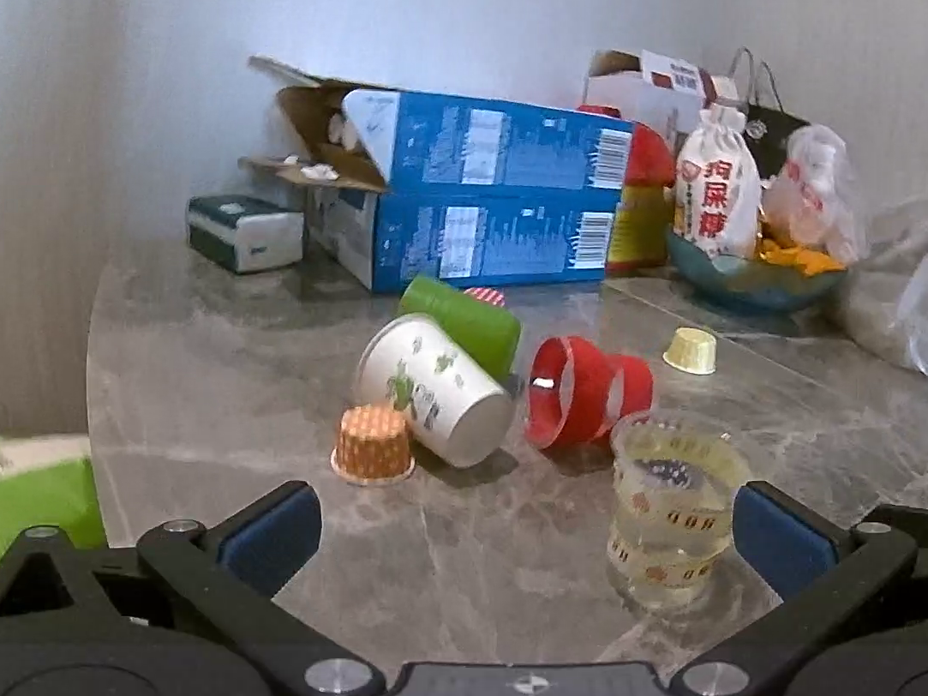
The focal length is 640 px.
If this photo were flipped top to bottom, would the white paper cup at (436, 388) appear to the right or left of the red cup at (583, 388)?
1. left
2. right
1.
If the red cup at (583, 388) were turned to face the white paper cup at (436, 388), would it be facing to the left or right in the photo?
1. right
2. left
2.
